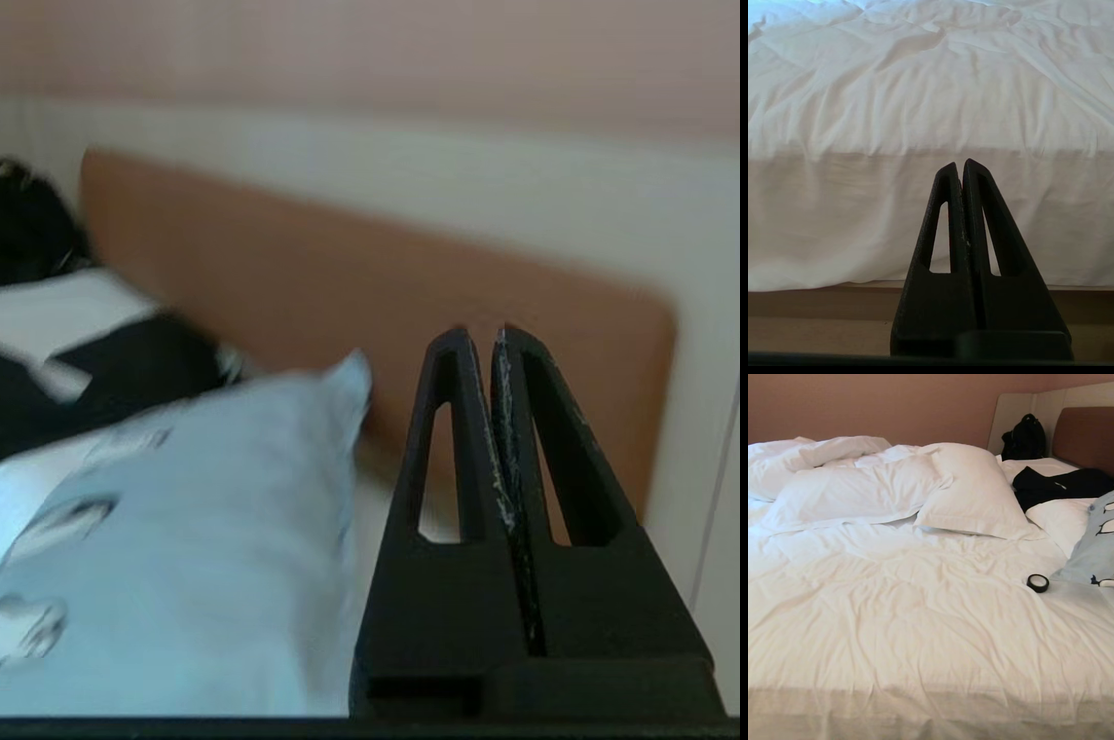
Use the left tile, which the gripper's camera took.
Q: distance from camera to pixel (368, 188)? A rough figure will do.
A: ~0.85 meters.
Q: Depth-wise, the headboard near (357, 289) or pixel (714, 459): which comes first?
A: Pixel (714, 459).
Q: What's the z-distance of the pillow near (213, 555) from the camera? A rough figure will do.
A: ~0.50 meters.
